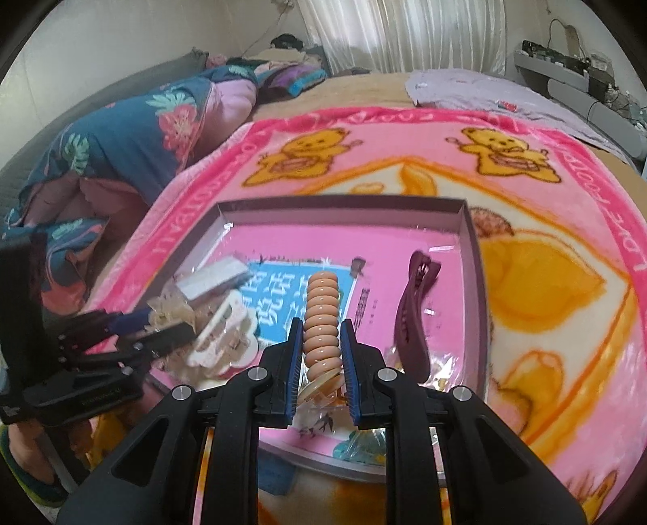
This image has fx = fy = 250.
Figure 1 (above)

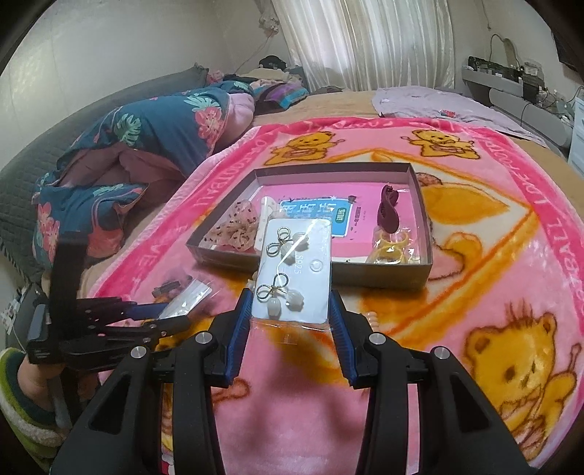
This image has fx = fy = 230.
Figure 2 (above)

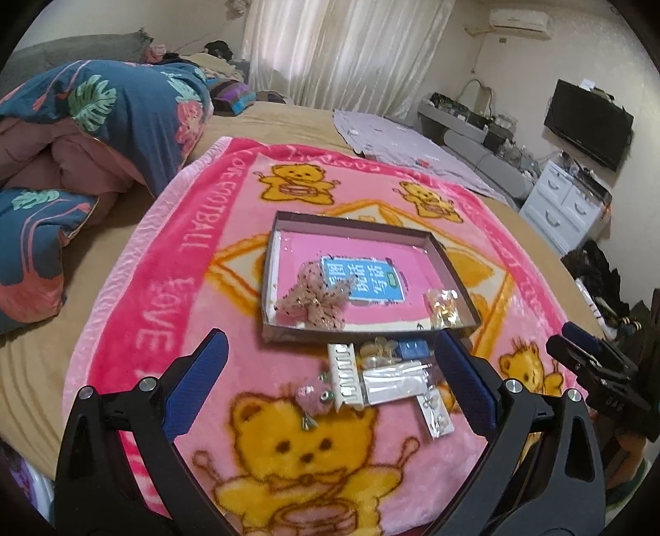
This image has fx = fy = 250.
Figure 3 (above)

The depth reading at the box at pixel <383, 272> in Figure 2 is 19 centimetres.
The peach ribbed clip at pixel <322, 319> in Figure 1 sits 12 centimetres from the camera.
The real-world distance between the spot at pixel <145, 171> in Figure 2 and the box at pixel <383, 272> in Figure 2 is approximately 68 centimetres.
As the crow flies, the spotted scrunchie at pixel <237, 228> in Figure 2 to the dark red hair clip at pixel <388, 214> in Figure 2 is 20 centimetres.
